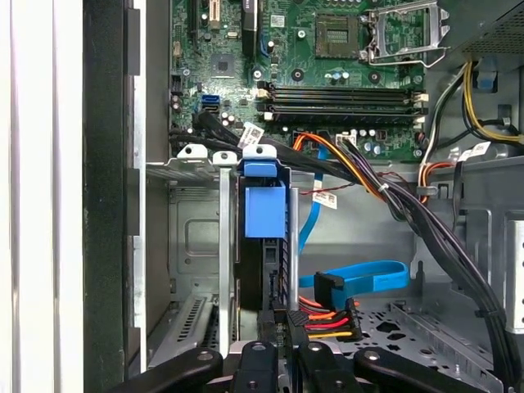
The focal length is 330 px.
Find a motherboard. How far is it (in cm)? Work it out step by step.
Pixel: (279, 67)
Opposite edges: (171, 81), (423, 81)
Span in pixels = 423 − 171 = 252 px
Physical span ≈ 24.3 cm
Depth = focal length × physical span ÷ span in pixels = 330 × 24.3 ÷ 252 = 31.8 cm
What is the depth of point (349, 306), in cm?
17.9
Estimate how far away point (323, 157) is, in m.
0.28
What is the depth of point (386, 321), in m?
0.30
